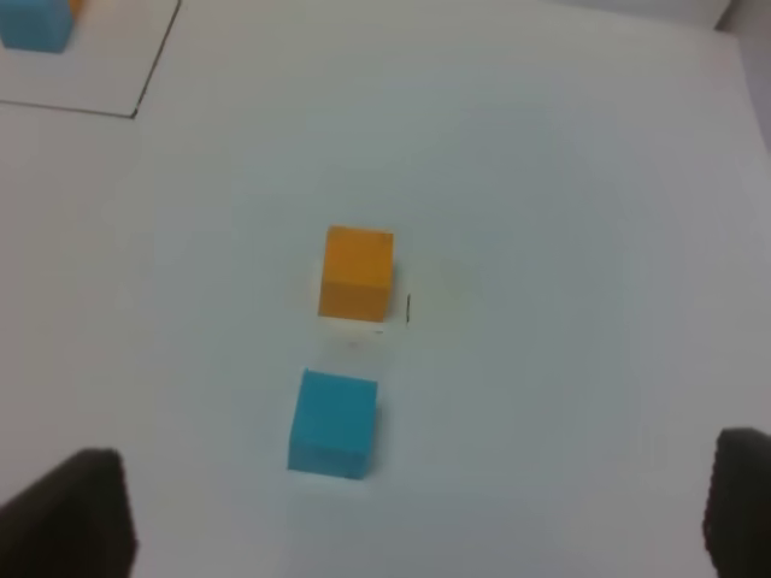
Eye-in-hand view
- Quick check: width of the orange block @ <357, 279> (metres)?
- 0.040 metres
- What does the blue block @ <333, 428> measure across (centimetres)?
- 4.0 centimetres
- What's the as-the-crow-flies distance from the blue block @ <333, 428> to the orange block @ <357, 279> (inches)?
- 3.5 inches
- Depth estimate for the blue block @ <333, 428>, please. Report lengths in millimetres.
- 368 millimetres
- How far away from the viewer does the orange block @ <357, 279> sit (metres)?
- 0.413 metres
